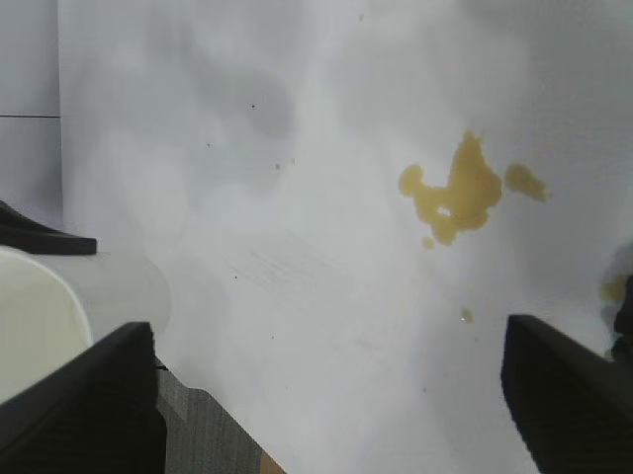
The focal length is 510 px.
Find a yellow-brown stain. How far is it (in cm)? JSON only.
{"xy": [456, 207], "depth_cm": 29.7}
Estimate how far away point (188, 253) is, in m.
0.536
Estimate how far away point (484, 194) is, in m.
0.283
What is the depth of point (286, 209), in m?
0.408
